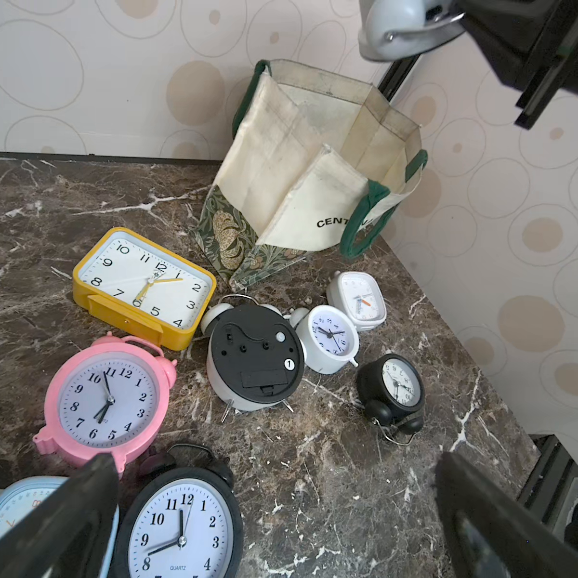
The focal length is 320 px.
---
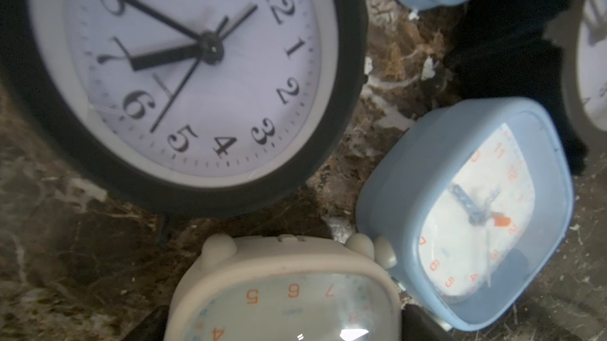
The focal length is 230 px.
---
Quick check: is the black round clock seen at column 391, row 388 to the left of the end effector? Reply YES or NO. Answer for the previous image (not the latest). NO
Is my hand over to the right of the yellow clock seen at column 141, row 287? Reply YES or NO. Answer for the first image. YES
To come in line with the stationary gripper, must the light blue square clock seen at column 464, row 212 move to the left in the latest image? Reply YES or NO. YES
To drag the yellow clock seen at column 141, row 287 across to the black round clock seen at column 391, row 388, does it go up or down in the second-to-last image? down
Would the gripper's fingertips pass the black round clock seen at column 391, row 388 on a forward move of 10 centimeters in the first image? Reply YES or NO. NO
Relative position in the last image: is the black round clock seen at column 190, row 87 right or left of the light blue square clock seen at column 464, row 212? left
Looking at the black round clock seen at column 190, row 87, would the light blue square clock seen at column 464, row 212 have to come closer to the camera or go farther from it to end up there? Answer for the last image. closer
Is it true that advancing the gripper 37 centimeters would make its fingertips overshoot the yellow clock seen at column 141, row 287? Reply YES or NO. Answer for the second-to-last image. YES
